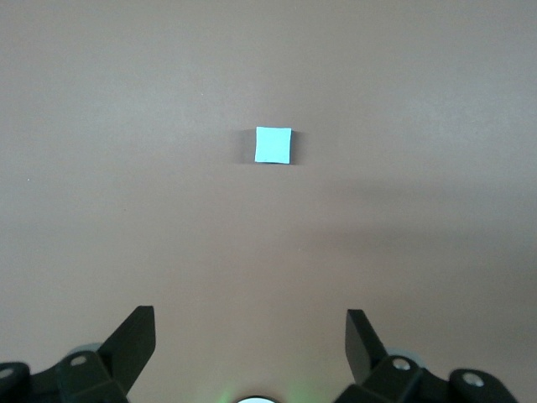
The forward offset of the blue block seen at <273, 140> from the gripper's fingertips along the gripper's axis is 39.7 centimeters.
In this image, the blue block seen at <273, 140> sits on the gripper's right.
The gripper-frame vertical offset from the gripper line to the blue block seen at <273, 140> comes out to 13.6 centimeters up.
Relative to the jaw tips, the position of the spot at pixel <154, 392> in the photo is lower.
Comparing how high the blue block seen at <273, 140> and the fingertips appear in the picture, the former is higher.
